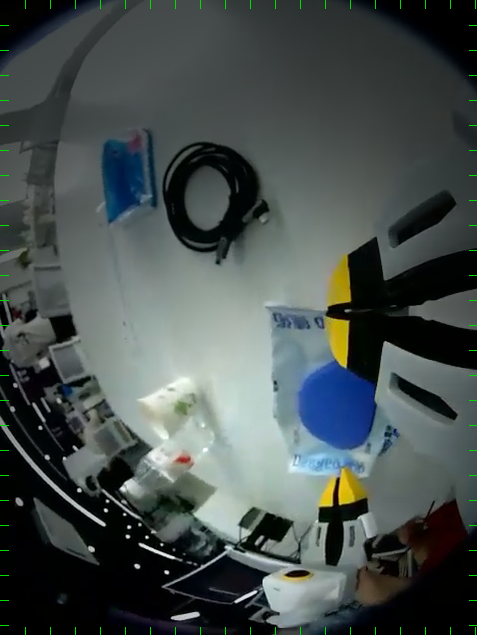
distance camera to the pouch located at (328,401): 158 mm.
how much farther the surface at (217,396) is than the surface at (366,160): 174 mm.
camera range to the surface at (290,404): 186 mm.
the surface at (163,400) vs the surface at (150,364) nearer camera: The surface at (163,400).
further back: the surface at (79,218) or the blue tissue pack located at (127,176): The surface at (79,218).
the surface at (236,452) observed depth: 302 mm.
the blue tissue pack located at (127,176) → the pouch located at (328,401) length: 341 mm.
